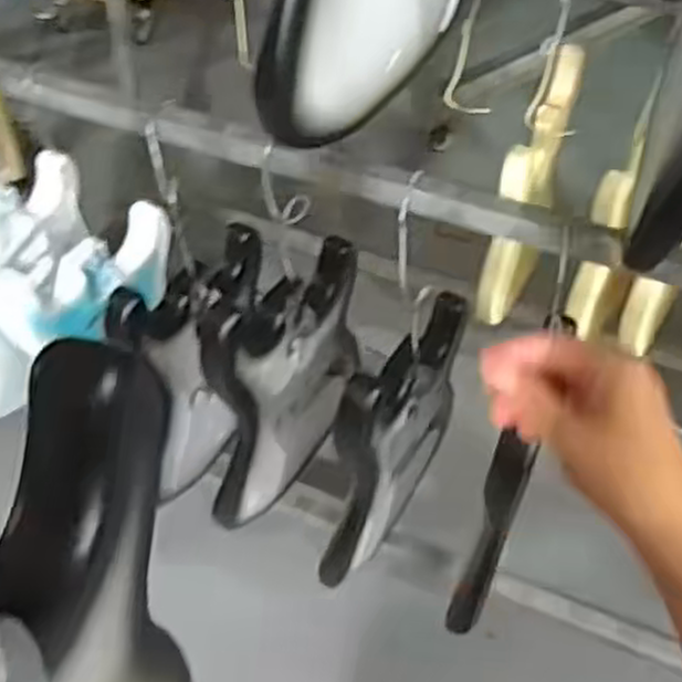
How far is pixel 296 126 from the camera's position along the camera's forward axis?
69.5cm

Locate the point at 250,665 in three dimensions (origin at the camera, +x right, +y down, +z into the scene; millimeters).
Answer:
(-122, 438, 1302)

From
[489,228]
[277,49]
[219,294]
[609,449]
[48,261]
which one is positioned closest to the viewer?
[609,449]

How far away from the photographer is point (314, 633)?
1.31 m

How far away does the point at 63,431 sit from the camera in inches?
13.89

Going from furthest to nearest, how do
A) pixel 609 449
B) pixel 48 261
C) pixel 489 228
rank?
pixel 48 261, pixel 489 228, pixel 609 449

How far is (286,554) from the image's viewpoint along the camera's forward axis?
4.394 feet

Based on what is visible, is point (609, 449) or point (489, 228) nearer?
point (609, 449)

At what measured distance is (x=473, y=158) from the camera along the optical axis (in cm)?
216.4

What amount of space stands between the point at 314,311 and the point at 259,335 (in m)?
0.14

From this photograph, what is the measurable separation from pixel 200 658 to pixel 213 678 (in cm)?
3.3

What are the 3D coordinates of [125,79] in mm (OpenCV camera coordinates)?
(-427, -526, 1652)

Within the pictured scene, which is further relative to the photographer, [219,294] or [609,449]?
[219,294]

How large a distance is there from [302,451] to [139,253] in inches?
14.92

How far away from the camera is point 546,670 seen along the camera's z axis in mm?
1263

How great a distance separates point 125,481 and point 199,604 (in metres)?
0.99

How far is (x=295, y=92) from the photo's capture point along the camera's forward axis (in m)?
0.67

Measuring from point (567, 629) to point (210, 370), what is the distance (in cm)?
65.2

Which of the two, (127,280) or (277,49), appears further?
(127,280)

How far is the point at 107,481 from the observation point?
1.190ft

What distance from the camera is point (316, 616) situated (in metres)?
1.32

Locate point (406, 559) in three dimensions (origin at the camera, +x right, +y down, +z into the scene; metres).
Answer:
(0.100, 0.309, 1.331)

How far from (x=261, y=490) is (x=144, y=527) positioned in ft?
2.79
